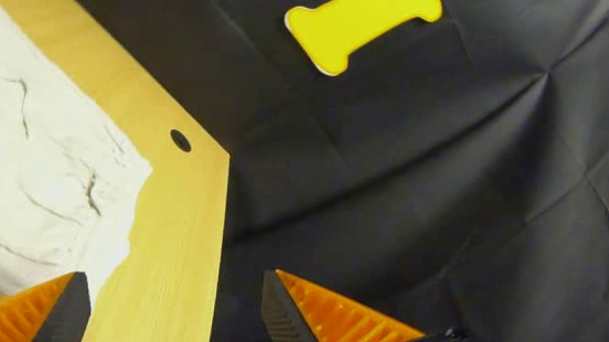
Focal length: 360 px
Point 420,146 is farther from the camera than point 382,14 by 25.3cm.
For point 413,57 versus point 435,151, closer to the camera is point 413,57.
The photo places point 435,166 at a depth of 91.6cm.
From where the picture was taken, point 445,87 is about 80.4cm away.
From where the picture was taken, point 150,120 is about 59.7cm away.
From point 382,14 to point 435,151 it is 44.0cm.
